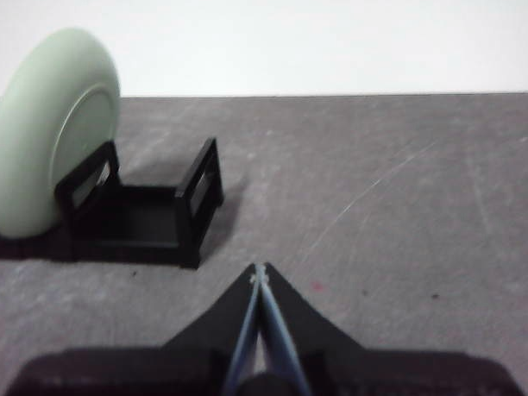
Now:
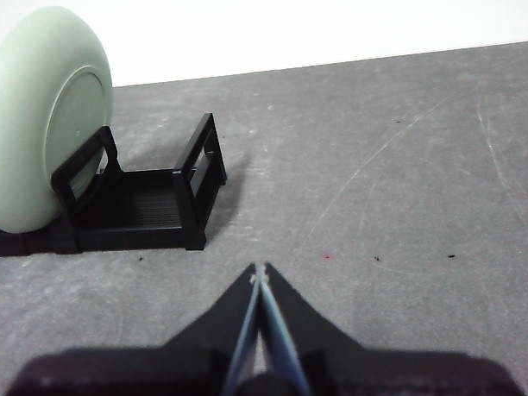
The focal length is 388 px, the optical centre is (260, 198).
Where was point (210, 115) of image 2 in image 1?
[213, 139]
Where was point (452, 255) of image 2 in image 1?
[436, 296]
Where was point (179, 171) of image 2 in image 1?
[182, 192]
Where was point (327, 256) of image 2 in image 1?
[317, 286]
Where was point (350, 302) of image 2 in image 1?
hidden
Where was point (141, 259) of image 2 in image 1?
[135, 273]
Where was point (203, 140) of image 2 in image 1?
[205, 163]
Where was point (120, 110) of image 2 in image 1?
[121, 121]
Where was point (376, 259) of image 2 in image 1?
[364, 293]
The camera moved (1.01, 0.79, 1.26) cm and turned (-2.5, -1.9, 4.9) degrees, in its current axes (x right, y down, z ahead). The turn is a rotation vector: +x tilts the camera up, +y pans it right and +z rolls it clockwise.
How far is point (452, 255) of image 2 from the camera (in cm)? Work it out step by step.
Same point in image 1: (436, 296)
Lens distortion: small
Corrected for the turn = (436, 296) rotated by (2.5, 1.9, -4.9) degrees = (457, 264)
Parallax in y = 264 - 255 = 9 px, too small to triangulate
Depth: about 29.2 cm
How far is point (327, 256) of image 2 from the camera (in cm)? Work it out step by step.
Same point in image 1: (317, 286)
Lens distortion: small
Corrected for the turn = (317, 286) rotated by (2.5, 1.9, -4.9) degrees = (336, 263)
Parallax in x = 336 - 327 = 9 px, too small to triangulate
Depth: about 31.0 cm
